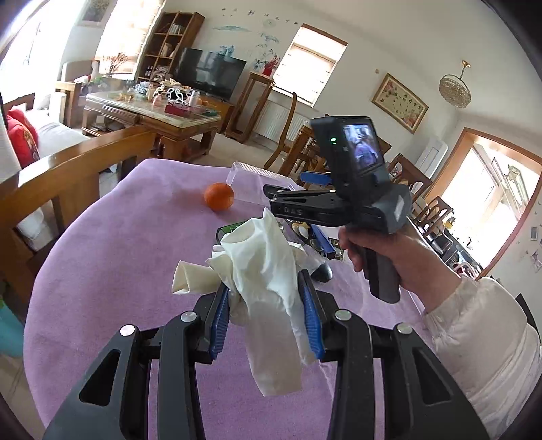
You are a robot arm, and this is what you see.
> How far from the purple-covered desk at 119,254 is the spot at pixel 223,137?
It comes to 307.1 cm.
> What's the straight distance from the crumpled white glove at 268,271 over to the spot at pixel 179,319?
Just about 5.3 cm.
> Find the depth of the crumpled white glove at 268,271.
It's 11.0 cm away.
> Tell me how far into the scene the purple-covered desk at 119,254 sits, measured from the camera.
Depth: 14.2 cm.
